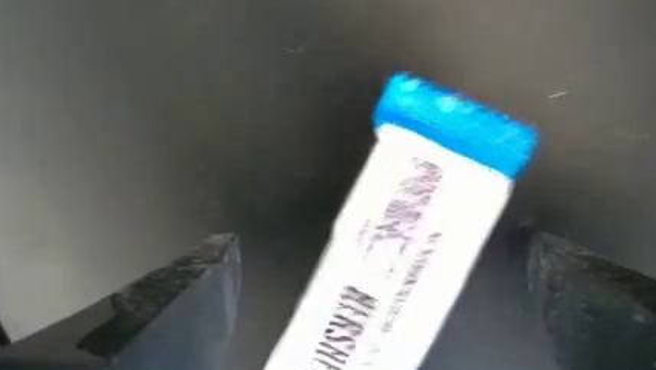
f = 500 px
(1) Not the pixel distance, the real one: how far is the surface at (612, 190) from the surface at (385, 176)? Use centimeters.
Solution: The distance is about 5.6 cm.
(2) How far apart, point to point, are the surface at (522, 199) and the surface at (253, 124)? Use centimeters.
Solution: Around 6.6 cm.
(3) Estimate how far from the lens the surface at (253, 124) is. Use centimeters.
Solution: I'd estimate 12.1 cm.
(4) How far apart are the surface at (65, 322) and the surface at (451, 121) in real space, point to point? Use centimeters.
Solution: Approximately 7.3 cm.
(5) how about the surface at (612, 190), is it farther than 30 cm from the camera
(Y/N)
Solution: N
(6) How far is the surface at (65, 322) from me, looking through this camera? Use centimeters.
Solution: 6.8 cm.
